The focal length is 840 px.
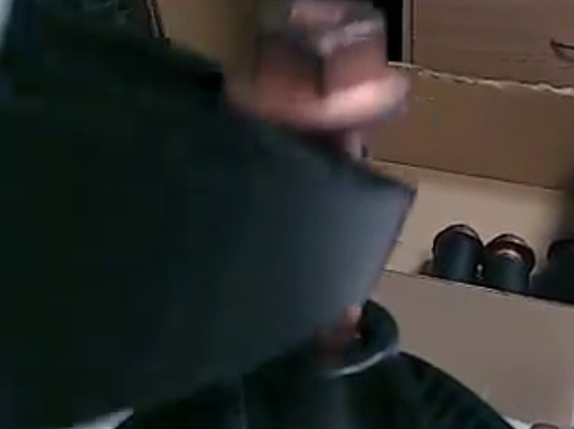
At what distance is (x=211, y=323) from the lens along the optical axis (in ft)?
0.236

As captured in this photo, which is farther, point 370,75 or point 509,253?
point 509,253

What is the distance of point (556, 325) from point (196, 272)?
0.198 meters

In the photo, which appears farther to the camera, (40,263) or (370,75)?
(370,75)

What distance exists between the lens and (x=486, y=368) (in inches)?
10.34

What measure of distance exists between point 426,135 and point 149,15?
3.051 ft

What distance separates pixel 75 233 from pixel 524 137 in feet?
1.144

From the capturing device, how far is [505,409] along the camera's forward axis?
26.7cm

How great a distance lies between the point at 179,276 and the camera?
2.59 inches

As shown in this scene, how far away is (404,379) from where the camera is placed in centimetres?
12.4

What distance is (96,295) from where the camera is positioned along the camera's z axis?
2.33 inches

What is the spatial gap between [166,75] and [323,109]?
26 mm

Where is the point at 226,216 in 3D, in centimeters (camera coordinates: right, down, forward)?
(-0.5, 0.0, 6.8)

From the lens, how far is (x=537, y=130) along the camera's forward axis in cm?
37.6

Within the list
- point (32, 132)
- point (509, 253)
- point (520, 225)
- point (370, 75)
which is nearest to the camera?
point (32, 132)

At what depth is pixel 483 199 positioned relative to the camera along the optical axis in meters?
0.384

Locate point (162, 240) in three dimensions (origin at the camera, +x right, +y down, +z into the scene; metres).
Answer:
(-0.009, 0.002, 0.063)

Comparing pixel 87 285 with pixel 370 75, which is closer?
pixel 87 285

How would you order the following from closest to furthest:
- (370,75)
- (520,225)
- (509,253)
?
(370,75) → (509,253) → (520,225)

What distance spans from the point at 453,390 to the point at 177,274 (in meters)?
0.067

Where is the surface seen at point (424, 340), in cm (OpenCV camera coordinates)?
(4.5, 4.1, 26.9)

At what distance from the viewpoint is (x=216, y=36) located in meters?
1.373
